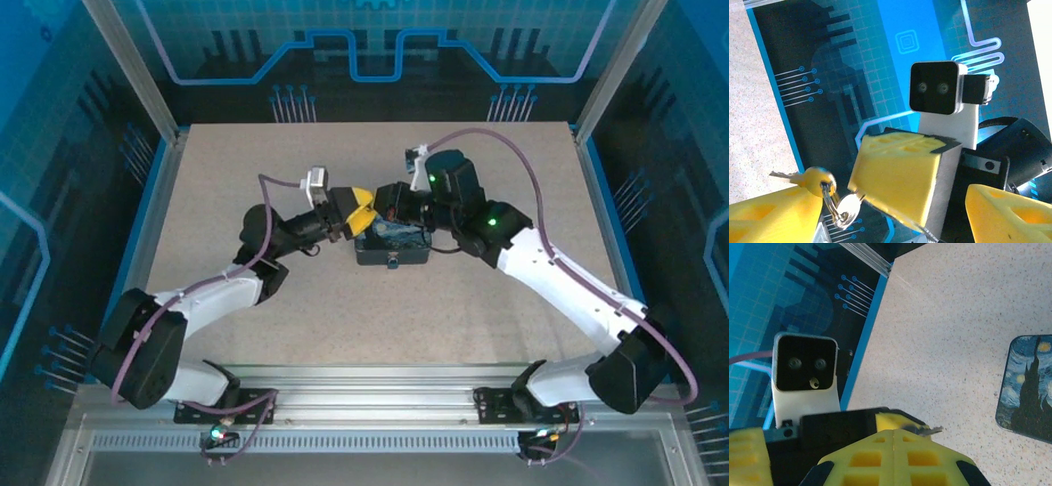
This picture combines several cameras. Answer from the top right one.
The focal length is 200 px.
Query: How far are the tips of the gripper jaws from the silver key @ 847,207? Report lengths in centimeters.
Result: 2.2
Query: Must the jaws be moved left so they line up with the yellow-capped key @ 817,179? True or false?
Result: true
